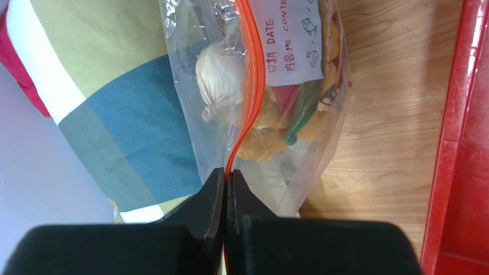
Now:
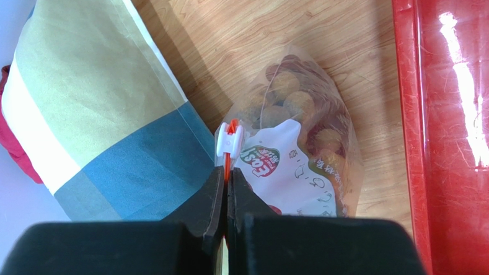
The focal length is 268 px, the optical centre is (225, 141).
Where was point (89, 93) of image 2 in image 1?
[98, 14]
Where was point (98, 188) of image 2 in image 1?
[103, 121]
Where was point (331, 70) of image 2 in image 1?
[371, 17]
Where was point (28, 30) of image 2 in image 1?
out of view
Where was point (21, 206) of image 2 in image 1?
[29, 137]
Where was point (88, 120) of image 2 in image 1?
[96, 45]
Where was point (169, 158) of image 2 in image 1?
[179, 97]
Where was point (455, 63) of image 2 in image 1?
out of view
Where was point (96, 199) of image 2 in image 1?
[100, 133]
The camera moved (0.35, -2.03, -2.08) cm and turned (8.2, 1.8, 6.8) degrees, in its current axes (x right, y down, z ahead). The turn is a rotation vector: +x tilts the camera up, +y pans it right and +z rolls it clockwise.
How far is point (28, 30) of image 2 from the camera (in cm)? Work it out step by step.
Match in image 1: out of view, so can't triangulate
Depth: about 32.0 cm
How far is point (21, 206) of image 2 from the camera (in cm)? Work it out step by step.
Match in image 1: (29, 137)
Lens distortion: small
Corrected for the turn = (29, 137) rotated by (-8.2, -1.8, -6.8) degrees = (16, 201)
Disparity in x = 16 - 21 = -5 px, too small to triangulate
Depth: about 73.5 cm
